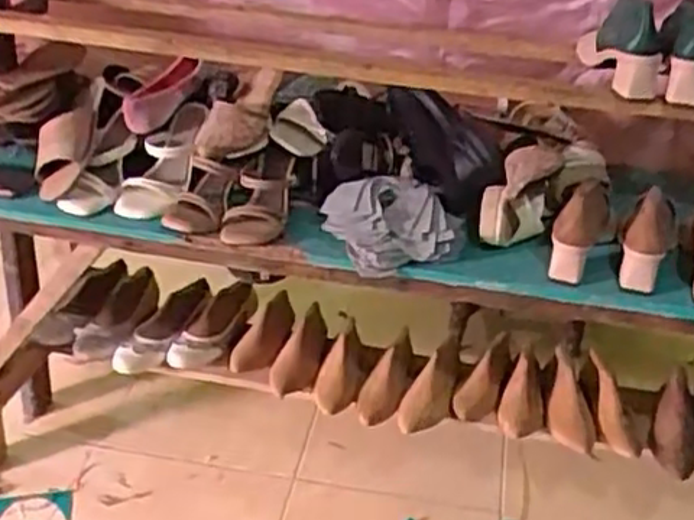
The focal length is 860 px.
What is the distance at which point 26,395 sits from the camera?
1.835 metres

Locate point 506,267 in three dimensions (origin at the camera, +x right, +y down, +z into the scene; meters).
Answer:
(0.234, 0.012, 1.243)

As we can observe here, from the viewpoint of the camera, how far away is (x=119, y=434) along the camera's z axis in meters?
1.796

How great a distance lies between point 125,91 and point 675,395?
1.148 m

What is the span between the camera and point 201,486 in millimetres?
1701

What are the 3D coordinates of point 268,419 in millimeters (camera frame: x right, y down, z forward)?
(-164, 334, 1819)

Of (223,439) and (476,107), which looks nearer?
(476,107)

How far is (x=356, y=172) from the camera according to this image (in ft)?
4.550

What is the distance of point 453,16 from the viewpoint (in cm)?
155.3

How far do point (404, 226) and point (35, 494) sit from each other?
93.4 centimetres

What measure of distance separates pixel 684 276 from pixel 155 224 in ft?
2.555

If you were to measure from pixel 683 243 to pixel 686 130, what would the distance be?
341 millimetres

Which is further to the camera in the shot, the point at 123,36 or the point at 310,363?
the point at 310,363

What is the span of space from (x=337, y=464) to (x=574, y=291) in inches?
28.15

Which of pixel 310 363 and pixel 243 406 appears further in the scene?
pixel 243 406

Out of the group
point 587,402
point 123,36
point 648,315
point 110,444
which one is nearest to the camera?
point 648,315

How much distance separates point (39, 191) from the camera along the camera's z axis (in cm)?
136.4

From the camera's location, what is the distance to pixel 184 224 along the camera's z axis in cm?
129.1

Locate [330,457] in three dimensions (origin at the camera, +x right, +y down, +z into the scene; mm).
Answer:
(-33, 397, 1747)

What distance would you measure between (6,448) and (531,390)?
1.038 metres

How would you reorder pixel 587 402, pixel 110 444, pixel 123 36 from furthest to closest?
pixel 110 444 > pixel 587 402 > pixel 123 36

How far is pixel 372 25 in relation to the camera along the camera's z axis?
1.431 meters

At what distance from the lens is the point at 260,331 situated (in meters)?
1.766
